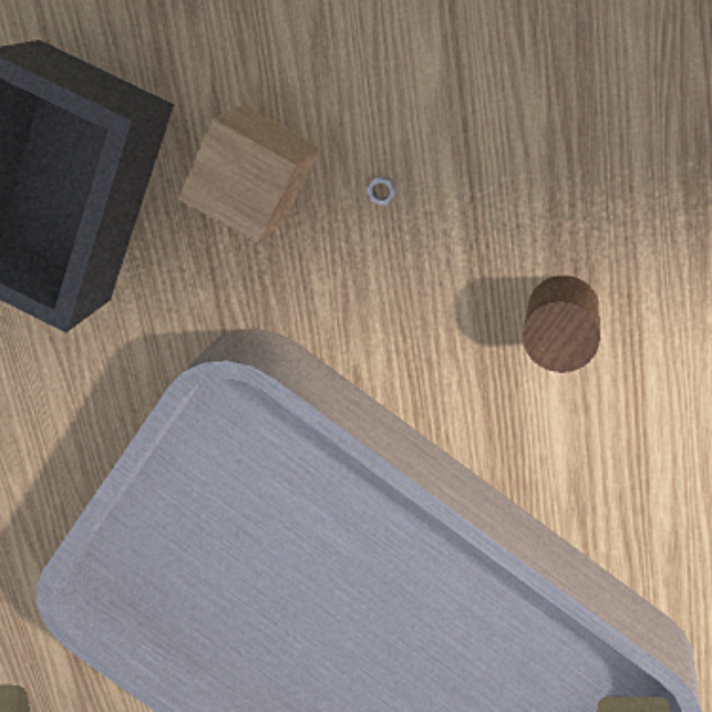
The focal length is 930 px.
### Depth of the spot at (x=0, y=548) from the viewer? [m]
0.474 m

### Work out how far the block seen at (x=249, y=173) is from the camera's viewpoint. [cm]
32.7 cm

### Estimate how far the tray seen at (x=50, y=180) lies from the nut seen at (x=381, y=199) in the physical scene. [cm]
13.8 cm

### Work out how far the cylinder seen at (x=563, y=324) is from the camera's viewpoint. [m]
0.327 m

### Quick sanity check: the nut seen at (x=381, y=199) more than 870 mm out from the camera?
No

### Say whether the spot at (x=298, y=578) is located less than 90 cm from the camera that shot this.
Yes

